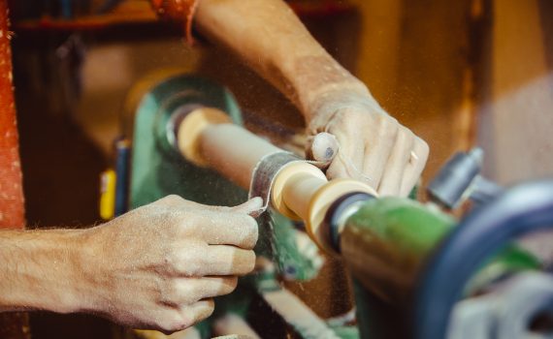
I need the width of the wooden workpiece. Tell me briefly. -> Maybe 5.2 centimeters.
